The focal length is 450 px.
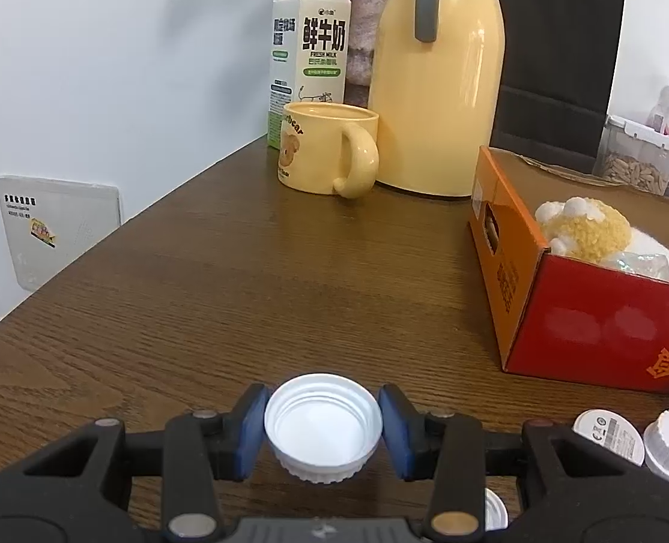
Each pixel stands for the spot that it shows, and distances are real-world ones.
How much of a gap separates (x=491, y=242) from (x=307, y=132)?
204mm

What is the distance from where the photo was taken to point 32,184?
0.89m

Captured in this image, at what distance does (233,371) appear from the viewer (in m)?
0.21

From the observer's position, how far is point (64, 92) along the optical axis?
0.77 meters

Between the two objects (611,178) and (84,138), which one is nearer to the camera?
(611,178)

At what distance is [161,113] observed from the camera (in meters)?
0.76

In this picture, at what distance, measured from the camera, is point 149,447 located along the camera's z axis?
9.0 cm

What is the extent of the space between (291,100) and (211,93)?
284 mm

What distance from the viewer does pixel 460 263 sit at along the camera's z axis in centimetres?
33.1

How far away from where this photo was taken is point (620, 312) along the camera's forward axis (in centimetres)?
18.9

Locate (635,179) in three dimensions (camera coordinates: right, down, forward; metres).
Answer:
(0.412, -0.129, 0.506)

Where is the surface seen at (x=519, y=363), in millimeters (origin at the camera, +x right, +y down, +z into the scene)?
(97, 48, 218)

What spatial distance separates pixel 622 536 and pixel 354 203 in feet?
1.27

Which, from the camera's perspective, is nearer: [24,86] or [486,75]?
[486,75]

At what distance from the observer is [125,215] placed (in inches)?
34.50

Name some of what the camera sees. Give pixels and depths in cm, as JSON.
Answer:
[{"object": "wooden table", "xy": [209, 280], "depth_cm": 27.8}, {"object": "box", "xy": [587, 322], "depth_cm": 19.6}, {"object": "milk carton", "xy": [308, 46], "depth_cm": 48.1}, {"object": "white screw cap", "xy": [323, 433], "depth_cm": 12.7}, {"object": "black paper bag", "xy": [554, 58], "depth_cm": 48.7}, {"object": "yellow thermos", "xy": [443, 64], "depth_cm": 39.5}]

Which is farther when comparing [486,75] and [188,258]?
[486,75]

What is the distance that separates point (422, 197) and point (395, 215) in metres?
0.07
